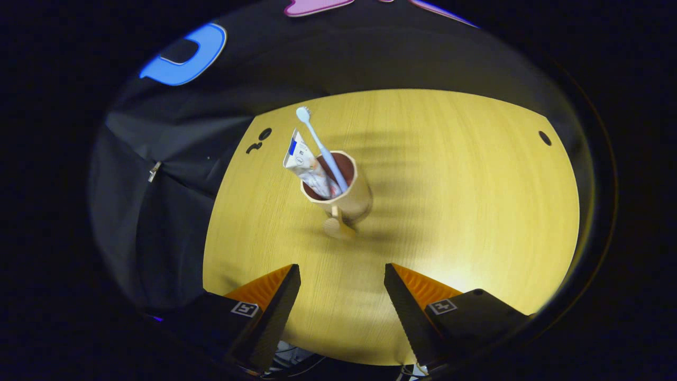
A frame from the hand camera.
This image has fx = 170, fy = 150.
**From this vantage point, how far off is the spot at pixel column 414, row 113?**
32.0 centimetres

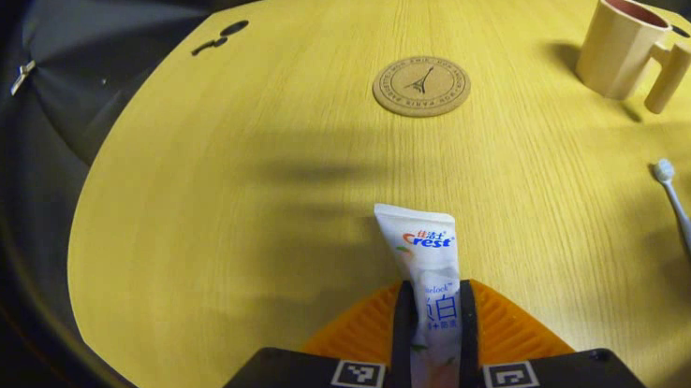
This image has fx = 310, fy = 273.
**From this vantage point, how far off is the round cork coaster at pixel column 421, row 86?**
25.2 centimetres

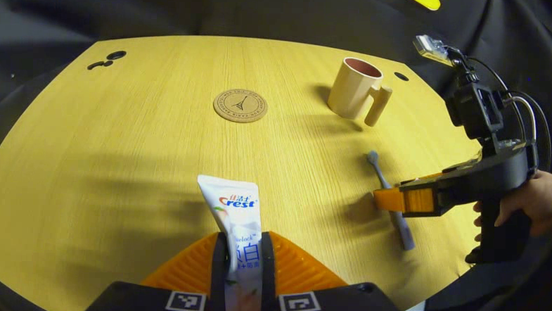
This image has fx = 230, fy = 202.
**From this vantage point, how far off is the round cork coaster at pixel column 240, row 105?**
36.8 centimetres

